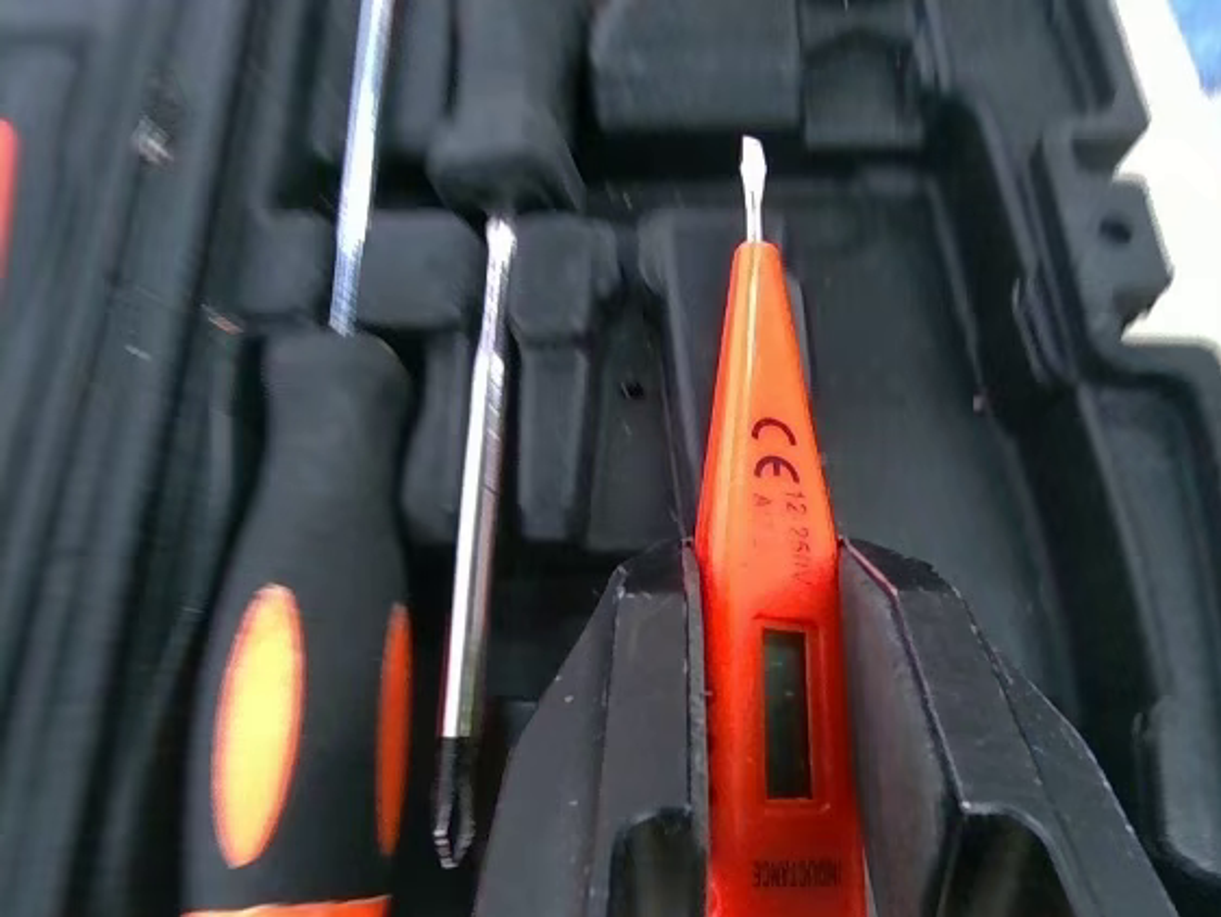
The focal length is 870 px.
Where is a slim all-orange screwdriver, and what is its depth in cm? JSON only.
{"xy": [768, 609], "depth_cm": 9.0}
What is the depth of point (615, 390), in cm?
12.4
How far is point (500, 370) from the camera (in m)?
0.119
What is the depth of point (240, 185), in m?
0.129
